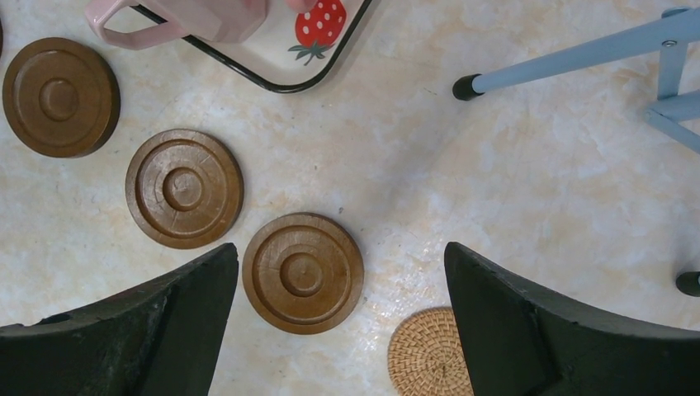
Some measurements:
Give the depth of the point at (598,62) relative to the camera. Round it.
Its depth is about 7 inches.
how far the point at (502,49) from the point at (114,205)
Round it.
Looks like 15 inches.
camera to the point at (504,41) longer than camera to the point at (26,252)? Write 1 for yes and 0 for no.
0
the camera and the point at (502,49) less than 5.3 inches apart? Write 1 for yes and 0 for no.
0
